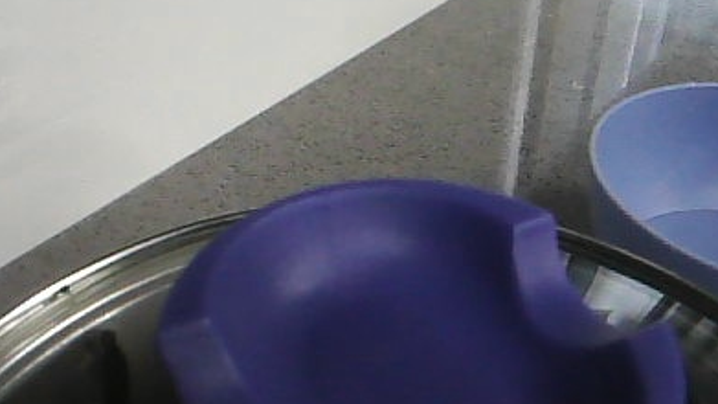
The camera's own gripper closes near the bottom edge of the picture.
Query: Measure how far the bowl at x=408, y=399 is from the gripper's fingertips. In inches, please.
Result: The bowl at x=408, y=399 is located 0.4 inches from the end effector's fingertips.
